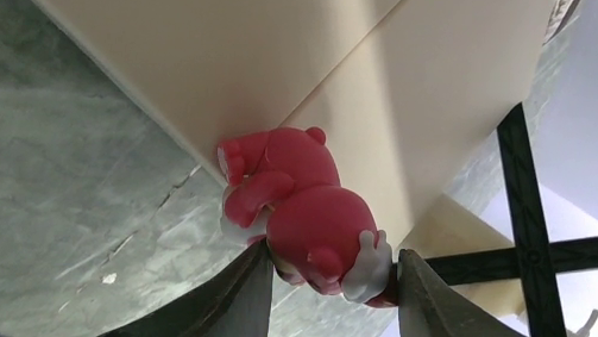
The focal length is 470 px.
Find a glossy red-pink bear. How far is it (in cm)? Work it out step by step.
Position in the image: (284, 197)
Endpoints: (247, 135), (342, 293)
Size in the image = sqrt((342 - 247)**2 + (293 - 135)**2) = 184 px
Actual size ~ 5.8 cm
Depth = focal length * actual size / size in the image = 470 * 5.8 / 184 = 14.8 cm
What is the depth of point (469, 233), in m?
0.414
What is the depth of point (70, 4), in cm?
9.1
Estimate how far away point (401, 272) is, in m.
0.134
